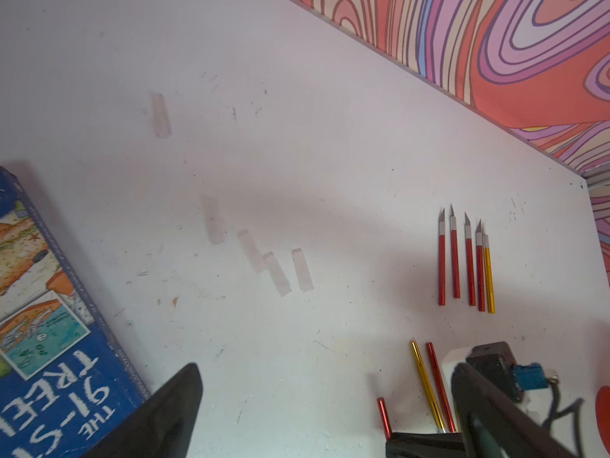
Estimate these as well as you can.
> What distance is the book from the robot's fingertips?
7.8 in
